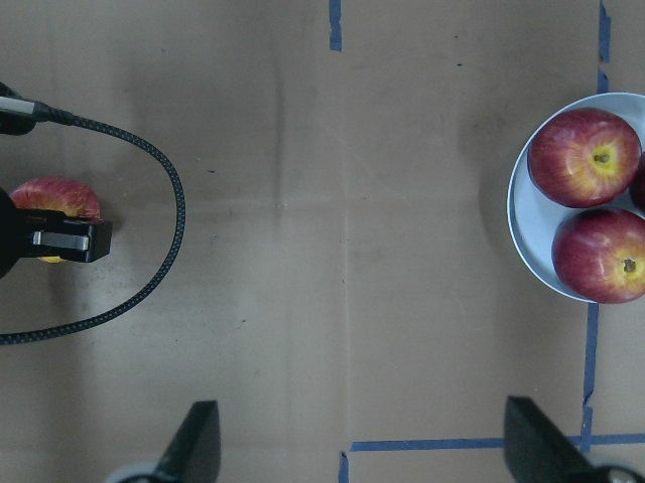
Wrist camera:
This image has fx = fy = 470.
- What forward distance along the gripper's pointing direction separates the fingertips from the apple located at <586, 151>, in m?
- 0.201 m
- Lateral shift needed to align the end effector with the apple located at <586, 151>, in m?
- right by 0.182 m
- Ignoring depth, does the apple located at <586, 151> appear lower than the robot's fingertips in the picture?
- no
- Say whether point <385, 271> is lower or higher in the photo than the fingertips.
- higher
